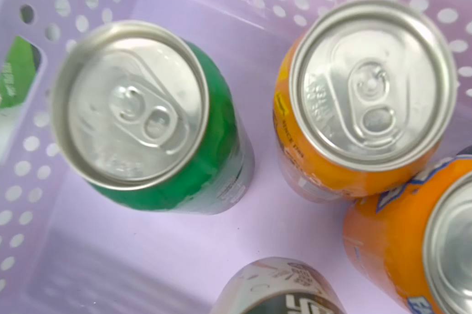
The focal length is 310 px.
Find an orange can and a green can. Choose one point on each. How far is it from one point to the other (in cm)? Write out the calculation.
Orange can: at (366, 79), depth ~ 10.3 cm
Green can: at (147, 127), depth ~ 10.4 cm
Offset in the image plane ~ 7.5 cm
Depth offset = 10.4 - 10.3 = 0.1 cm
Straight-line distance = sqrt(offset in the image plane**2 + depth offset**2) = sqrt(7.5**2 + 0.1**2) = 7.5 cm
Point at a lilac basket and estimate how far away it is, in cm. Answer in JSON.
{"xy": [28, 288], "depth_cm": 21.8}
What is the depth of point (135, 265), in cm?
21.6
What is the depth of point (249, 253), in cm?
21.3
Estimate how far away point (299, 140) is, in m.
0.108
